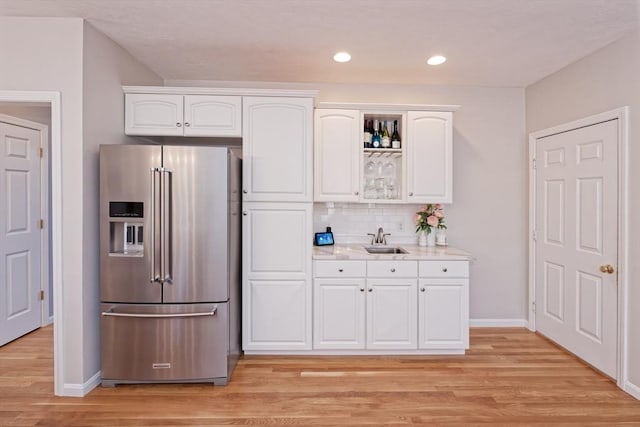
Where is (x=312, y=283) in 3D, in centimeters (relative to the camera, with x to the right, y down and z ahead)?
(-6, 60, 320)

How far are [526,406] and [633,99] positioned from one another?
228cm

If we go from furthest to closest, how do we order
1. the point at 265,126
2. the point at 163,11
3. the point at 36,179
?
the point at 36,179 → the point at 265,126 → the point at 163,11

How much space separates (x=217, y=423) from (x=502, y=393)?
6.45 feet

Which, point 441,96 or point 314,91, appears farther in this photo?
point 441,96

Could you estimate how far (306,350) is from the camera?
321 centimetres

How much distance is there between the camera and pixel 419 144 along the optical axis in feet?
11.6

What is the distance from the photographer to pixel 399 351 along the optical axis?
3.25 metres

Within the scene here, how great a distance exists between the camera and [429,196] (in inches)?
140

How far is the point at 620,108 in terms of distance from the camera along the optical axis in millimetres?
2742

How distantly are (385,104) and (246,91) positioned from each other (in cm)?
129

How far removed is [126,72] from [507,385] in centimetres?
391

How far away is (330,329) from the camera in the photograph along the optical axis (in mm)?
3205

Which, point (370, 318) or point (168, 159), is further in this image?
point (370, 318)

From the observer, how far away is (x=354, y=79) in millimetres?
3777

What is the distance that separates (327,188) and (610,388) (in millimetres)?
2666

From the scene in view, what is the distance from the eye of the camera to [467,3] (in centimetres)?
234

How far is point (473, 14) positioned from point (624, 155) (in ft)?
4.96

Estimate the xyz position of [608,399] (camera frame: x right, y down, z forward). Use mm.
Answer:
(1998, 1288, 2580)

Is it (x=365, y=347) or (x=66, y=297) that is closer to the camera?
(x=66, y=297)

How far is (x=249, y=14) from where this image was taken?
2.49 meters

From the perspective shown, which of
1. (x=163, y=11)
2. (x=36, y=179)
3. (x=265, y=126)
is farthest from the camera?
(x=36, y=179)

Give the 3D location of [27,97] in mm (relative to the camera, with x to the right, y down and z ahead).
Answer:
(-1975, -783, 2516)
